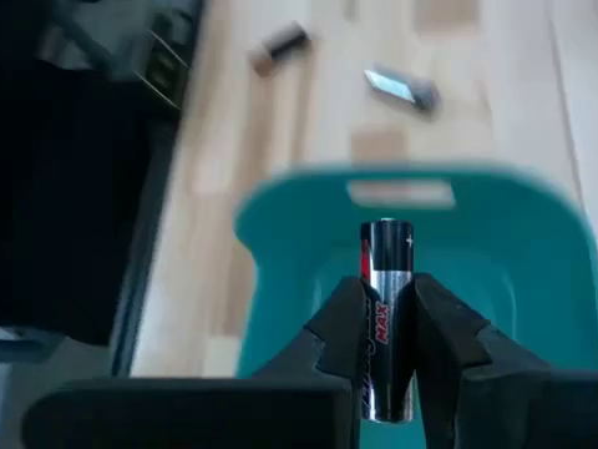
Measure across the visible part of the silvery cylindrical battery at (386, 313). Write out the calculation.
Physical span ≈ 4.6 cm
Endpoints: (386, 220), (386, 422)
Span in the image = 422 - 220 = 202 px
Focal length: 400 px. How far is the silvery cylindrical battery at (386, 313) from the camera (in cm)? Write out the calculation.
Depth = focal length × physical span / span in the image = 400 × 4.6 / 202 = 9.1 cm
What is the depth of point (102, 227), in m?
0.343
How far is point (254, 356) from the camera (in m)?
0.202
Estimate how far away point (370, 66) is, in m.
0.290
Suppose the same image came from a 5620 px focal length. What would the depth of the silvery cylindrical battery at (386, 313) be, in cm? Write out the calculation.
Depth = focal length × physical span / span in the image = 5620 × 4.6 / 202 = 128.0 cm
